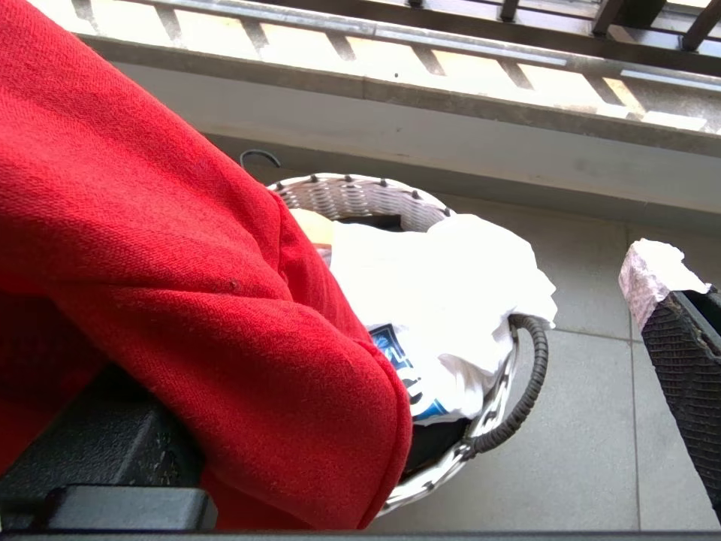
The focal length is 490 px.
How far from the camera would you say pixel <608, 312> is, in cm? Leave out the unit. 86.0
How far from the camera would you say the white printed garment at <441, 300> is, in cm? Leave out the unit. 48.8
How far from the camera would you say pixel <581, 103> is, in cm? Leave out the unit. 68.5
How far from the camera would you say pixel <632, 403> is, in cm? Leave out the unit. 79.7
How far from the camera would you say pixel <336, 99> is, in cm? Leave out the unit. 76.9
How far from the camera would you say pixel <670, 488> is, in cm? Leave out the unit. 74.2
